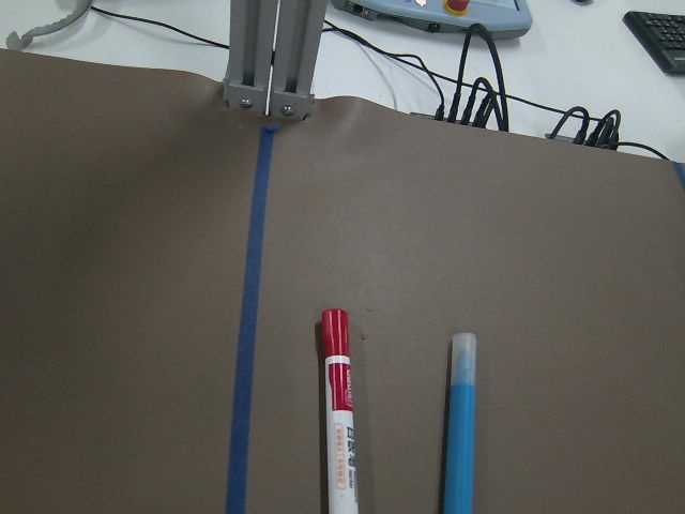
Measured from the camera, the farther of the spot at pixel (264,381) and the spot at pixel (417,25) is the spot at pixel (417,25).
From where the picture was taken, the spot at pixel (676,167) is about 491 mm away.
From the look of it, the spot at pixel (19,446) is 251 mm from the camera.
The camera sees the spot at pixel (246,407) at a depth of 285 mm.
Along the camera's viewing axis, the spot at pixel (673,287) is 407 mm out.
In camera coordinates, the spot at pixel (168,160) has a depth of 360 mm.
